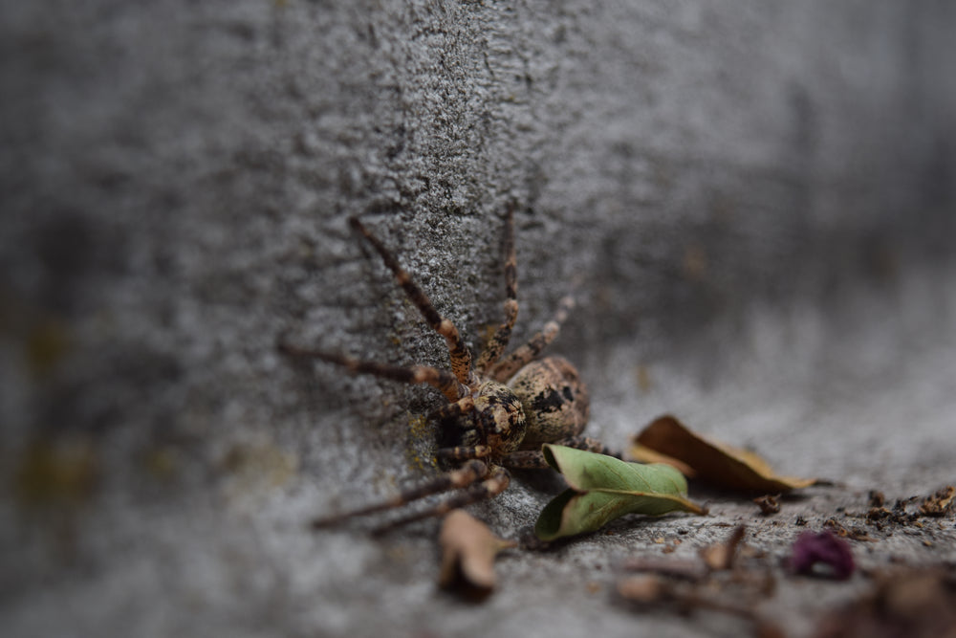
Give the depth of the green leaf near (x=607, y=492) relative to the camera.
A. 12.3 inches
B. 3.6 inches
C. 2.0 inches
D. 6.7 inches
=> B.
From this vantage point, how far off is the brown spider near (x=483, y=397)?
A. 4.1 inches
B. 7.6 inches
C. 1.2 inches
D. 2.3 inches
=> A.
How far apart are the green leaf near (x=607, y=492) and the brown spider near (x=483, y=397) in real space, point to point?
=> 0.9 inches
